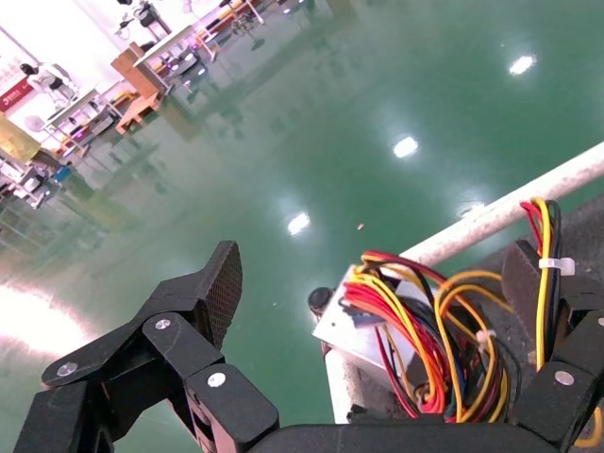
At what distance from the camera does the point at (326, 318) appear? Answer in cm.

Somewhere near 30.5 centimeters.

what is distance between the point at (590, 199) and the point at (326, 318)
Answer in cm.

The distance is about 30.8 centimeters.

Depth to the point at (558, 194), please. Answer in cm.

Estimated at 35.9 centimeters.

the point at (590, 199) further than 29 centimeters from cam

Yes

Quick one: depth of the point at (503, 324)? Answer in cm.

Close to 37.4 centimeters.

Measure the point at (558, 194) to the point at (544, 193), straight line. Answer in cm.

About 1.3 centimeters apart.

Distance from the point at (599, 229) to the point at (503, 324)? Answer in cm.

Roughly 13.2 centimeters in a straight line.

